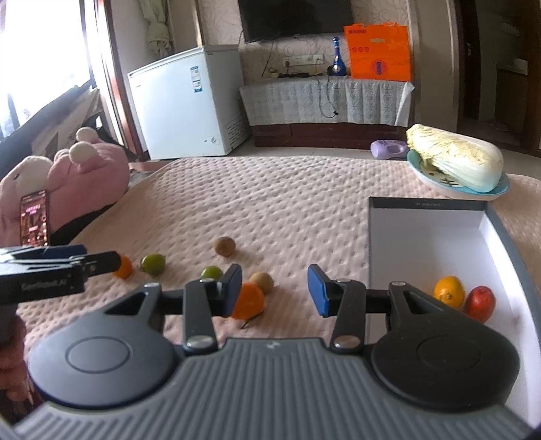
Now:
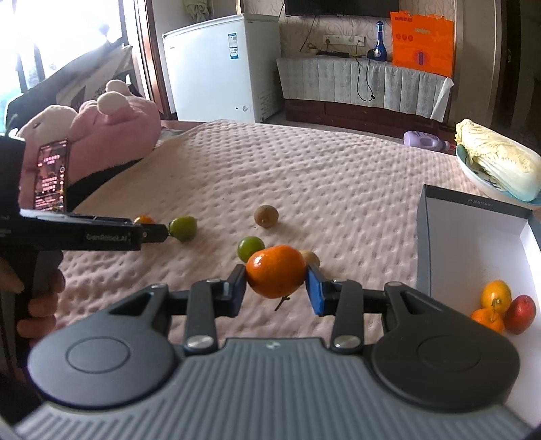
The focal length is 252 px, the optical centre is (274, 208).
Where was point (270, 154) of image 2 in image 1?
[230, 187]
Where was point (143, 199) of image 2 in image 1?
[119, 241]
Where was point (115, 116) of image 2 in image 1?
[86, 165]
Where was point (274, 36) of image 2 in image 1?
[235, 65]
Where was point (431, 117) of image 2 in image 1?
[396, 123]
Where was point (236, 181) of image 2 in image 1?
[199, 216]
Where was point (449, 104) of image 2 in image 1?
[413, 108]
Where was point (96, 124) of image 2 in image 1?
[71, 174]
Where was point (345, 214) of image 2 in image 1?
[297, 235]
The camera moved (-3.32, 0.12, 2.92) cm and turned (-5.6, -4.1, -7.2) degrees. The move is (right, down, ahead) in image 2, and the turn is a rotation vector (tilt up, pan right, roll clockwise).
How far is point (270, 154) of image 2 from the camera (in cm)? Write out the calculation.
Same point in image 1: (230, 187)
Lens distortion: small
Corrected for the turn = (230, 187) rotated by (5.6, 4.1, 7.2) degrees = (252, 158)
Parallax in x = 252 − 270 = -18 px
Pixels from centre = 252 − 274 = -22 px
Depth = (focal length × move right − pixels from centre × move ahead) ÷ parallax = (252 × (-3.32) − (-22) × 2.92) ÷ (-18) = (-836.64 − (-64.24)) ÷ (-18) = -772.4 ÷ (-18) = 42.9 cm
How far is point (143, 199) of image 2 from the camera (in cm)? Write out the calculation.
Same point in image 1: (119, 241)
Lens distortion: too large to triangulate
Estimated depth ≈ 33.8 cm
